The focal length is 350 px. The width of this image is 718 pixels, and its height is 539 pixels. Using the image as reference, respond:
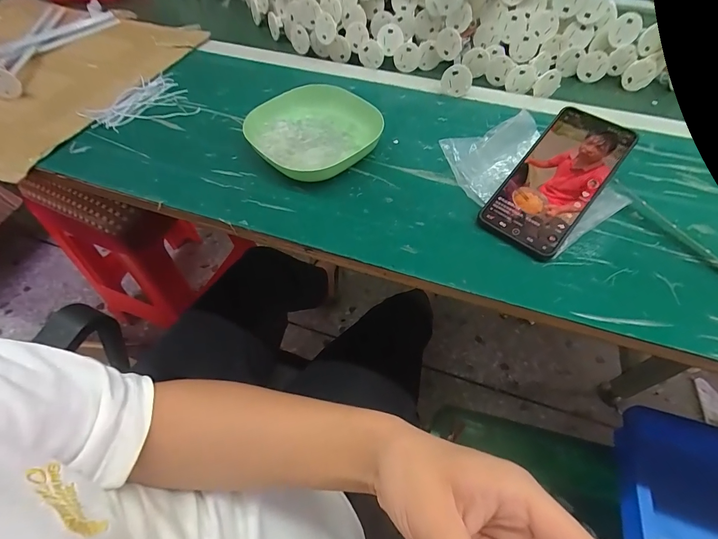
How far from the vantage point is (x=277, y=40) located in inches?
24.91

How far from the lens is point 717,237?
344 millimetres

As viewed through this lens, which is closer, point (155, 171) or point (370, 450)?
point (370, 450)

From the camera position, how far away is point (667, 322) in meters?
0.291

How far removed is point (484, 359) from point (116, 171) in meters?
1.005

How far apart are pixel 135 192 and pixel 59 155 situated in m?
0.134

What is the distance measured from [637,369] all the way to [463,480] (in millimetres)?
975

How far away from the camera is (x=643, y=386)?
0.891 m

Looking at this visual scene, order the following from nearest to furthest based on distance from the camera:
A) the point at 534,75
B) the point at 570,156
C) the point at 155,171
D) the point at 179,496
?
the point at 179,496, the point at 570,156, the point at 155,171, the point at 534,75

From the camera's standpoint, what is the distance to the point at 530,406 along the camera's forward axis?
98.1 centimetres

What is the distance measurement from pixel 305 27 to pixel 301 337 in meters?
0.821

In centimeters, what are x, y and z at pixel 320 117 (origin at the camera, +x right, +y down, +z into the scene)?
(-4.8, -19.3, 44.9)

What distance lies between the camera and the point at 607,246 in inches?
13.13

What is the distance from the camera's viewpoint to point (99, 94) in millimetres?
610

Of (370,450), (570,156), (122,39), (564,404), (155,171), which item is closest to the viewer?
(370,450)

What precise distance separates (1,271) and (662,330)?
6.213 feet

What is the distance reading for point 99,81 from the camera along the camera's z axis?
0.601m

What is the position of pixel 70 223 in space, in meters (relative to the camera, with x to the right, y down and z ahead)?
(-0.615, -0.098, 0.752)

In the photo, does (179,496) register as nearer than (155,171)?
Yes

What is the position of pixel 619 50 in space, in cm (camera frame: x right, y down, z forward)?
(38.1, -32.0, 51.6)

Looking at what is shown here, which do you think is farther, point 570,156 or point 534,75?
point 534,75

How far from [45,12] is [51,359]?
864mm

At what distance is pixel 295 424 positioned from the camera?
0.838 feet
